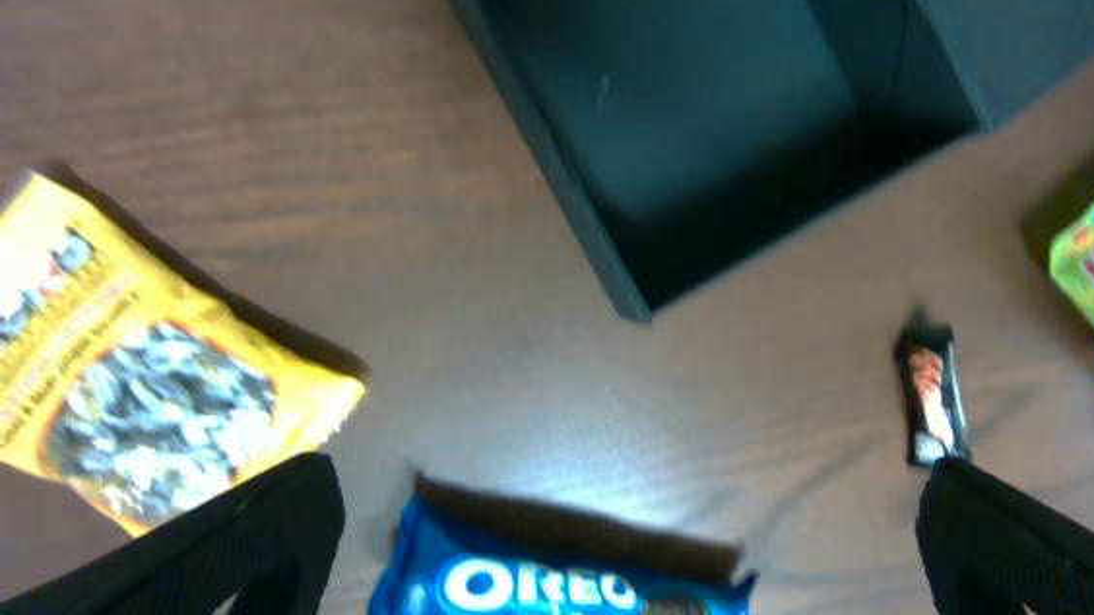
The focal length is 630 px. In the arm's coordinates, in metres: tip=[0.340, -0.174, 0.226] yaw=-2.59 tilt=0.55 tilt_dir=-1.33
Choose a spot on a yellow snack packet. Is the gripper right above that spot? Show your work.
Yellow snack packet: pixel (161, 400)
Going straight down, the gripper lands at: (539, 359)
Error right in the picture ≈ -0.164 m
Error up in the picture ≈ -0.015 m
Picture right, in the arm's axes = (cos(yaw), sin(yaw)) = (cos(-2.59), sin(-2.59)) = (-0.852, -0.524)
Picture up, in the arm's axes = (-sin(yaw), cos(yaw)) = (0.524, -0.852)
Move = error right × picture right + error up × picture up = -0.164 × (-0.852, -0.524) + (-0.015) × (0.524, -0.852) = (0.132, 0.099) m
New position = tip + move = (0.340, -0.174) + (0.132, 0.099) = (0.472, -0.075) m
Length of the move = √(0.132² + 0.099²) = 0.165 m
Lined up (within 0.02 m)? 0.165 ≥ 0.02, so no
